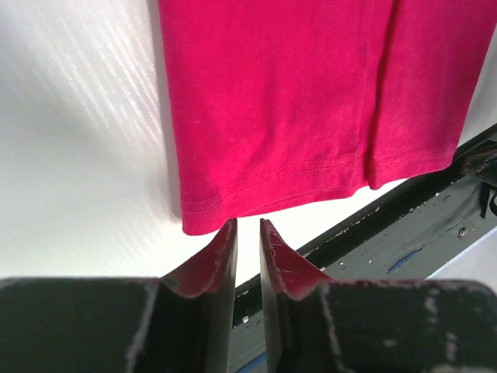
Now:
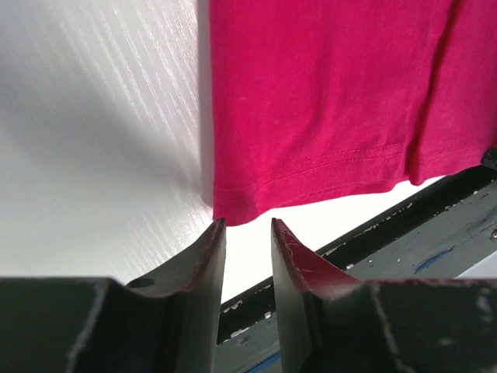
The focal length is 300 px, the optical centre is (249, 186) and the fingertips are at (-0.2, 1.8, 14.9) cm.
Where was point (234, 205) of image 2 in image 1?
[199, 216]
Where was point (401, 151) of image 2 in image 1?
[354, 159]
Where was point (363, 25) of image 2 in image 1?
[304, 52]
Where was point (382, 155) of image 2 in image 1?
[336, 164]
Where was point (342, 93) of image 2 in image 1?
[291, 112]
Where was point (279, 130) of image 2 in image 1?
[235, 147]
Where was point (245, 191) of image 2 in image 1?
[209, 203]
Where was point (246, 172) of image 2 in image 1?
[209, 186]
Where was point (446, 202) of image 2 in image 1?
[410, 204]
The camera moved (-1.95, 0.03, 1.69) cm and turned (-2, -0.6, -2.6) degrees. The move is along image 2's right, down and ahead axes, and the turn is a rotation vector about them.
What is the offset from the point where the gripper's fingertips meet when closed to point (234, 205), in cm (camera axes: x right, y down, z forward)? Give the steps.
Match in image 1: (199, 216)
Lens distortion: small
With the camera's turn undone = (199, 216) rotated by (2, 0.6, 2.6) degrees = (201, 203)
Disparity in x = 201 - 234 = -33 px
Pixels from centre = 201 - 249 = -48 px
Depth = (focal length * move right - pixels from centre * move ahead) / disparity = (300 * (-1.95) - (-48) * 1.69) / (-33) = (-585 - (-81.12)) / (-33) = -503.88 / (-33) = 15.3 cm
Right of the camera = (x - centre x) * depth / focal length = (234 - 249) * 15.3 / 300 = -0.8 cm
Down from the camera = (y - centre y) * depth / focal length = (205 - 186) * 15.3 / 300 = 1.0 cm
From the fingertips = (right, down, depth) - fingertips = (-0.8, 1.0, 15.3) - (-0.2, 1.8, 14.9) = (-0.6, -0.8, 0.4) cm
Would the fingertips close on that exact spot? maybe
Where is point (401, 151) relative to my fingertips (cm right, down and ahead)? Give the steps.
Match in image 1: (354, 159)
Lens distortion: small
With the camera's turn undone = (354, 159) rotated by (2, 0.6, 2.6) degrees = (359, 153)
Disparity in x = 359 - 401 = -42 px
Pixels from centre = 359 - 249 = 110 px
Depth = (focal length * move right - pixels from centre * move ahead) / disparity = (300 * (-1.95) - 110 * 1.69) / (-42) = (-585 - 185.9) / (-42) = -770.9 / (-42) = 18.4 cm
Right of the camera = (x - centre x) * depth / focal length = (401 - 249) * 18.4 / 300 = 9.3 cm
Down from the camera = (y - centre y) * depth / focal length = (151 - 186) * 18.4 / 300 = -2.1 cm
From the fingertips = (right, down, depth) - fingertips = (9.3, -2.1, 18.4) - (-0.2, 1.8, 14.9) = (9.5, -3.9, 3.5) cm
Would the fingertips close on that exact spot? no
